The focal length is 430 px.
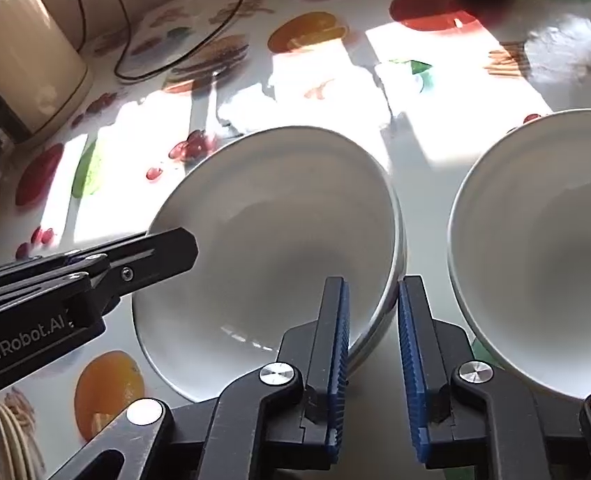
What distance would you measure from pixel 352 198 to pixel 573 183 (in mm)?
87

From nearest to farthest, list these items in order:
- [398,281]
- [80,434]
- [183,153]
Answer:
[398,281], [80,434], [183,153]

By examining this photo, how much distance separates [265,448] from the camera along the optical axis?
7.3 centimetres

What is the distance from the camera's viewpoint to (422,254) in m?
0.202

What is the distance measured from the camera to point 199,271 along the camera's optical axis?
189mm

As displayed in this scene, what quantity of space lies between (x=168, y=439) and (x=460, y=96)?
0.244m

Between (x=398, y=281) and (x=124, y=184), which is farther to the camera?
(x=124, y=184)

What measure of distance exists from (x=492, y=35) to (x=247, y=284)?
9.37 inches

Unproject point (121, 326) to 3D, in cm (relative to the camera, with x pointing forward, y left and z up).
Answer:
(25.8, 11.3, -5.8)

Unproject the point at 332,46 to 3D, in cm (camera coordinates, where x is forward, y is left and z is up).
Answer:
(31.8, -2.7, 15.4)

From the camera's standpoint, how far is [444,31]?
27.7cm

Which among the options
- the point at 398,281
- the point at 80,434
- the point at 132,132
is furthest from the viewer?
the point at 132,132

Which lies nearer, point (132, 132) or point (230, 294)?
point (230, 294)

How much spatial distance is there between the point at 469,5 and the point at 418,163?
16.7 centimetres

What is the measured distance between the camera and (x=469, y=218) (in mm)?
140

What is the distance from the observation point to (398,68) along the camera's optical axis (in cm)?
27.4

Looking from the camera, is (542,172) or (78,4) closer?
(542,172)

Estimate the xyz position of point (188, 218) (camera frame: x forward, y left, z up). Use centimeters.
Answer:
(18.8, 4.8, 0.9)

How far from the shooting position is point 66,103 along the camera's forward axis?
17.84 inches

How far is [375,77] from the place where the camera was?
27.9cm

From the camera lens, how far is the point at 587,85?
0.666ft

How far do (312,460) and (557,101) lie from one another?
0.773ft

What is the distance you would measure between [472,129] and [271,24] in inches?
9.73
